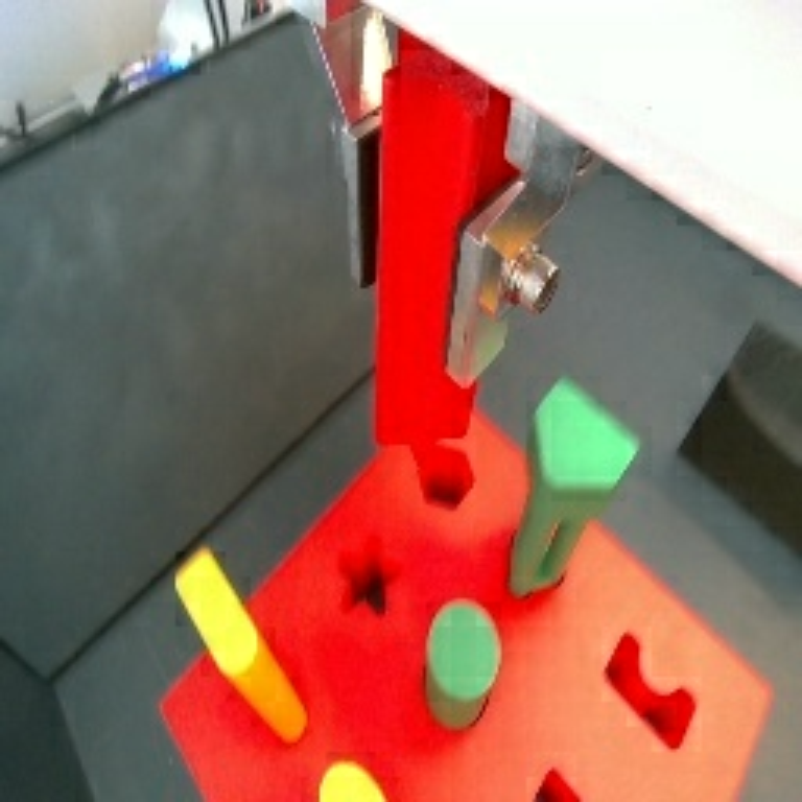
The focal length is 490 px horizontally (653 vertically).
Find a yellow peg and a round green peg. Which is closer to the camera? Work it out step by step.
Yellow peg: at (233, 640), depth ≈ 17.5 cm
Round green peg: at (465, 646), depth ≈ 22.1 cm
Depths: 17.5 < 22.1
Closer: yellow peg
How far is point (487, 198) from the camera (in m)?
0.13
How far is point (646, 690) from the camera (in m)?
0.26
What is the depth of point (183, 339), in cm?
34.3
